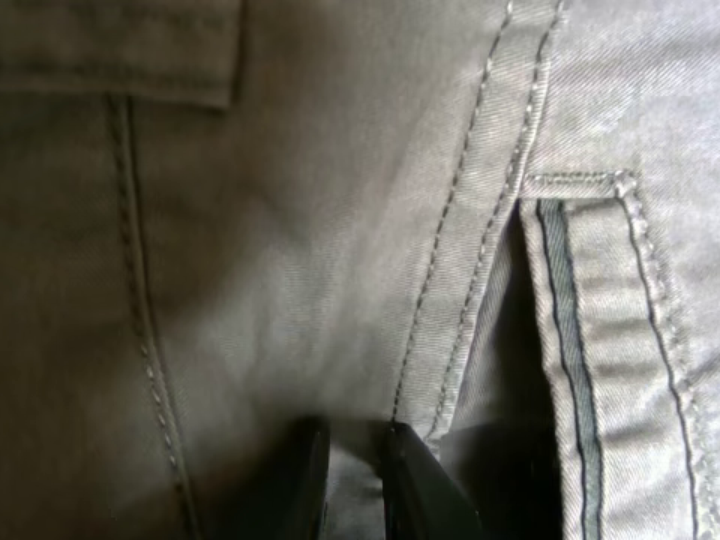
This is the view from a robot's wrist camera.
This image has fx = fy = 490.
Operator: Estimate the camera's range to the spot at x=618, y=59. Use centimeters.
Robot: I'd say 8.8cm.
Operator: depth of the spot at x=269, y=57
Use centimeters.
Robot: Approximately 7.9cm.
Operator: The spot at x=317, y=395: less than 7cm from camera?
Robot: No.
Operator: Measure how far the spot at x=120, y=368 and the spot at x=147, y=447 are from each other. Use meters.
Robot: It comes to 0.017m.
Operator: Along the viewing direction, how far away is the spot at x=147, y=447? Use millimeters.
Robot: Maybe 92mm.
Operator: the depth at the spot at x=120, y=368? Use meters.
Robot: That's 0.087m.
